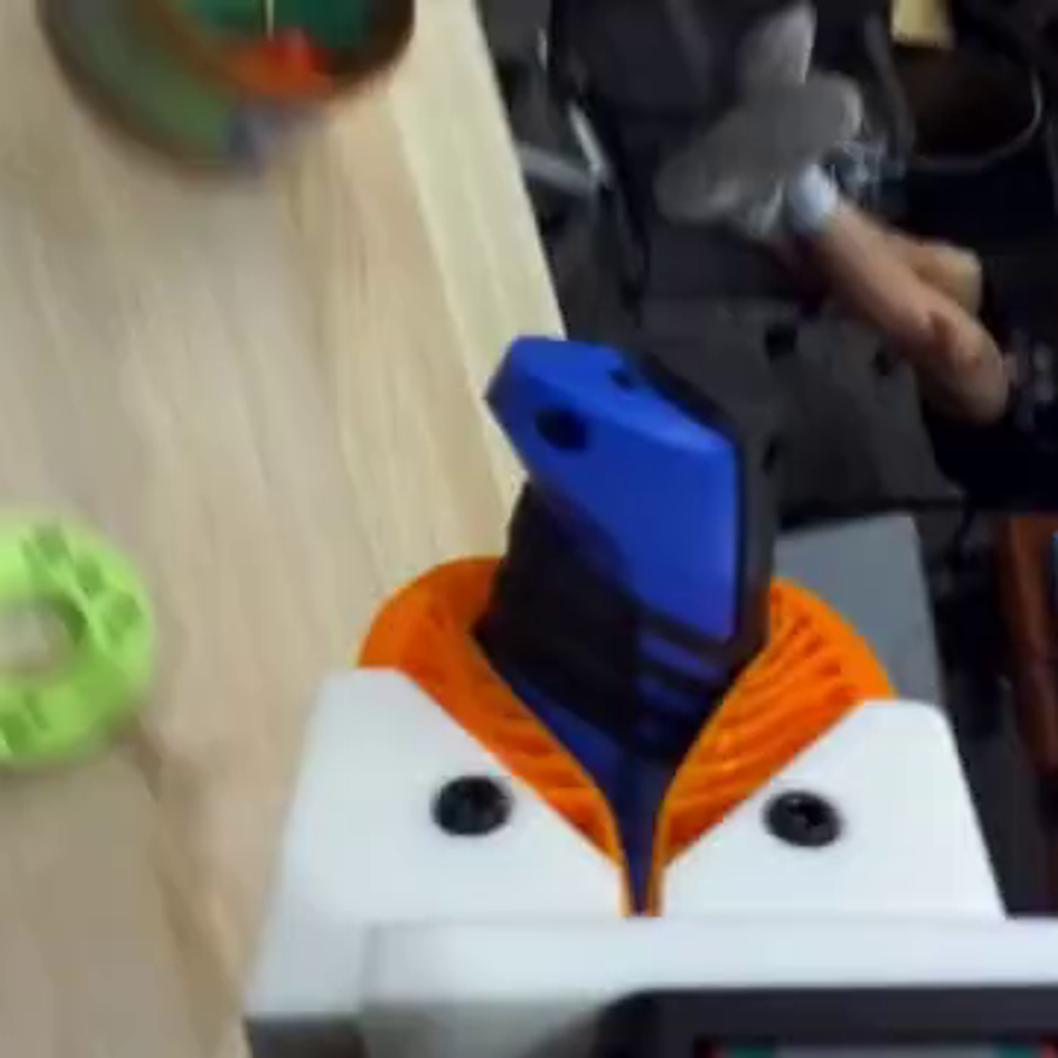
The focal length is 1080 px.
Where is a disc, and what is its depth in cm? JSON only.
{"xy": [16, 639], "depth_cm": 38.2}
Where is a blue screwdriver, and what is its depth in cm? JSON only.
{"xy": [621, 545], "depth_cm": 15.8}
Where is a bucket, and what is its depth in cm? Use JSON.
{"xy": [239, 45], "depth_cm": 42.5}
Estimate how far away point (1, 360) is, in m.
0.41
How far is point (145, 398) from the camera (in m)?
0.45
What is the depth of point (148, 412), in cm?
44.7
